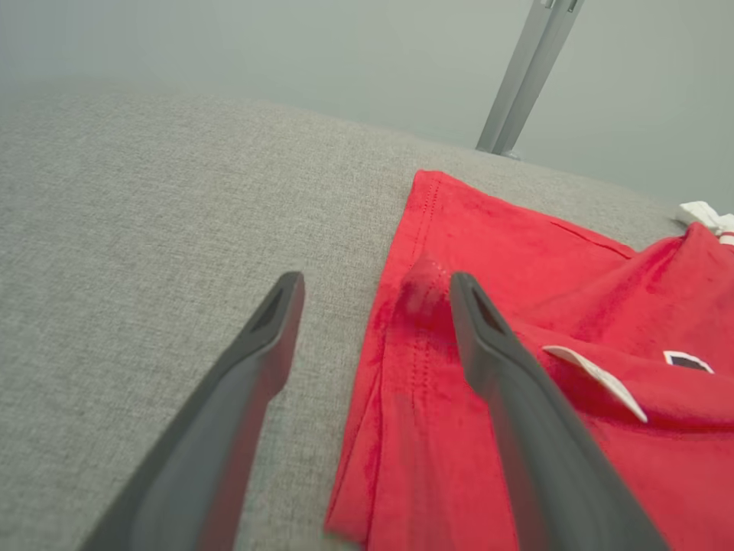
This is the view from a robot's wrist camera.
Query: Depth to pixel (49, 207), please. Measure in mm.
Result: 183
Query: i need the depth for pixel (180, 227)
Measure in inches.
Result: 7.4
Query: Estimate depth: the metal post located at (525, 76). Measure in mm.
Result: 586
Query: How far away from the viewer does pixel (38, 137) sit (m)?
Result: 0.227
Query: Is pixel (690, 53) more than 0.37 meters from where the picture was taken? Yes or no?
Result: yes
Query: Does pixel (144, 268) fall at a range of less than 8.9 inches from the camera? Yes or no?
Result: yes
